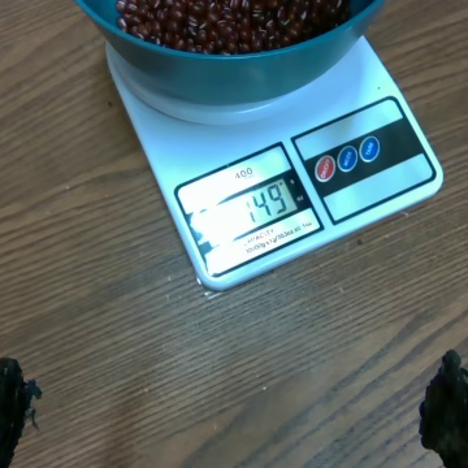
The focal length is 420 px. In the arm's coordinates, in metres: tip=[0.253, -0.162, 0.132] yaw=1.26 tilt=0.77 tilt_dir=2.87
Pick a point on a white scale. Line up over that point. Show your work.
White scale: at (286, 169)
Spot straight below the gripper: (240, 376)
Gap right in the image: about 0.026 m
Gap up in the image: about 0.112 m
Image right, in the arm's axes = (cos(yaw), sin(yaw)) = (cos(1.26), sin(1.26)) = (0.306, 0.952)
Image up, in the arm's axes = (-sin(yaw), cos(yaw)) = (-0.952, 0.306)
Move = gap right * image right + gap up * image up = 0.026 * (0.306, 0.952) + 0.112 * (-0.952, 0.306) = (-0.099, 0.059) m
Target = tip + move = (0.253, -0.162) + (-0.099, 0.059) = (0.154, -0.103) m
Length of the move = sqrt((-0.099)^2 + 0.059^2) = 0.115 m
Already lined up (within 0.02 m)? 0.115 >= 0.02, so no
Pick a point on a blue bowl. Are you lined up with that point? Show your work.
Blue bowl: at (202, 78)
Spot straight below the gripper: (240, 376)
Gap right in the image: about -0.015 m
Gap up in the image: about 0.123 m
Image right, in the arm's axes = (cos(yaw), sin(yaw)) = (cos(1.26), sin(1.26)) = (0.306, 0.952)
Image up, in the arm's axes = (-sin(yaw), cos(yaw)) = (-0.952, 0.306)
Move = gap right * image right + gap up * image up = -0.015 * (0.306, 0.952) + 0.123 * (-0.952, 0.306) = (-0.122, 0.023) m
Target = tip + move = (0.253, -0.162) + (-0.122, 0.023) = (0.131, -0.139) m
Length of the move = sqrt((-0.122)^2 + 0.023^2) = 0.124 m
Lined up (within 0.02 m)? 0.124 >= 0.02, so no
